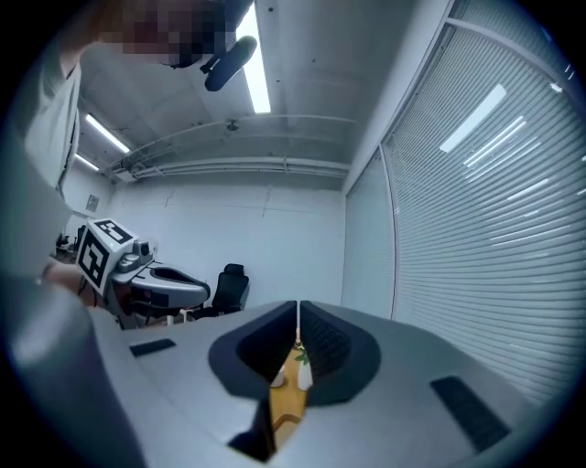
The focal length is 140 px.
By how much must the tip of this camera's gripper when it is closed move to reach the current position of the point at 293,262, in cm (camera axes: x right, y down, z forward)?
(-2.6, 41.8, 200.5)

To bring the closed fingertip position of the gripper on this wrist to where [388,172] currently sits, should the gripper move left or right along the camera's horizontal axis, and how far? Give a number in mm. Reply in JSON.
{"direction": "right", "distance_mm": 763}

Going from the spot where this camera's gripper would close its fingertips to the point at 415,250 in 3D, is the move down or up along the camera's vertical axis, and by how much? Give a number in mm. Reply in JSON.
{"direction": "down", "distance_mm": 53}

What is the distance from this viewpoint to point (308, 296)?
1.946 meters

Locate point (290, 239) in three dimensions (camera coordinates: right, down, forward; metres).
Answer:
(-0.079, 0.120, 2.227)

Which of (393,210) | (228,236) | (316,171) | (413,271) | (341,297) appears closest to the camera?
(413,271)

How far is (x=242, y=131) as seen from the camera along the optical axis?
2088 millimetres

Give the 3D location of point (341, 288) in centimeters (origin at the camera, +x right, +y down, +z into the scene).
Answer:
(69.1, 83.4, 192.0)

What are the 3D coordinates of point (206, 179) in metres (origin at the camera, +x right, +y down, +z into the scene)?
(-2.015, -1.201, 2.701)

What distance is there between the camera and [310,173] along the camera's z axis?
2.153m

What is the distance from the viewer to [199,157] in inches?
100.78

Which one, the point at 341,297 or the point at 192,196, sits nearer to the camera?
the point at 341,297

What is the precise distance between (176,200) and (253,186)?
199.0cm

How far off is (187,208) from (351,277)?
11.029 ft

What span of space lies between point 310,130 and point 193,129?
1.931 m

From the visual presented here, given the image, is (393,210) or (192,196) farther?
(192,196)

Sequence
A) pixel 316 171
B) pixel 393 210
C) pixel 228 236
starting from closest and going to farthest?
1. pixel 393 210
2. pixel 316 171
3. pixel 228 236

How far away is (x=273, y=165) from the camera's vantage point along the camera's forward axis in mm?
2122

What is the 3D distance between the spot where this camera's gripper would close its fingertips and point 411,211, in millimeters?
955

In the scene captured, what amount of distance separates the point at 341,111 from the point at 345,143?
1.851 ft

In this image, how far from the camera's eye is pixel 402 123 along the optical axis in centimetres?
71.0

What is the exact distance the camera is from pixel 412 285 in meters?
0.620

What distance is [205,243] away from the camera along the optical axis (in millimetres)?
2313

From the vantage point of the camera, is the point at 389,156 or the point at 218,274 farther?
the point at 218,274

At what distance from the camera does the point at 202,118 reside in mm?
2106

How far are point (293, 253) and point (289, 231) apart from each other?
37.1 centimetres

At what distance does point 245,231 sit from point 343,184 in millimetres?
1911
